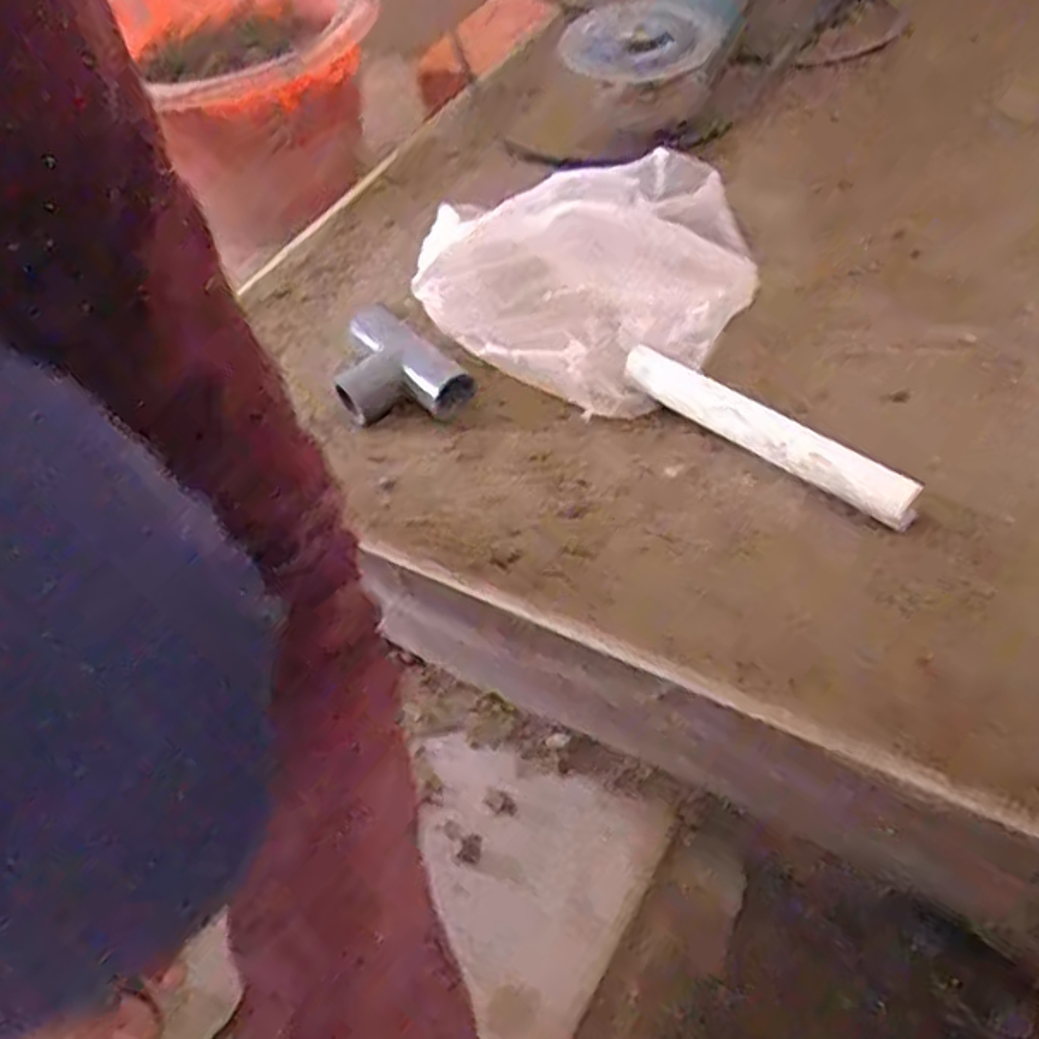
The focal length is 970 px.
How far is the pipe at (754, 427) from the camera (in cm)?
46.8
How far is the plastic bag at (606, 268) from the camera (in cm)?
54.2
